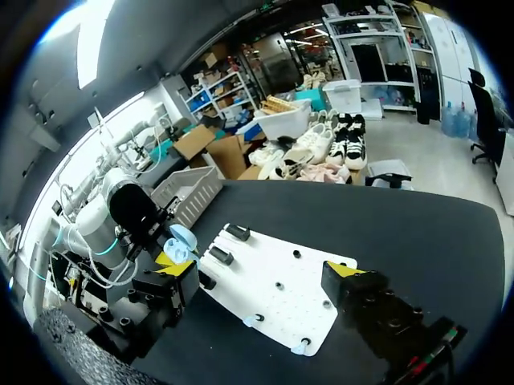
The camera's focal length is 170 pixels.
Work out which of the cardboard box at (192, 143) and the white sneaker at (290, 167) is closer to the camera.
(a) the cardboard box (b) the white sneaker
(b)

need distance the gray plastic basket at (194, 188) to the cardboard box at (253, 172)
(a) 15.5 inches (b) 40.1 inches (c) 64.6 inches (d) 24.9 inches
(d)

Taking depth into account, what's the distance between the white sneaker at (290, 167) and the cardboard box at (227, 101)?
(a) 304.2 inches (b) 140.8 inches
(b)

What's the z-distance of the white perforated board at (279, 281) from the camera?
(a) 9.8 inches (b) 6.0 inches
(a)

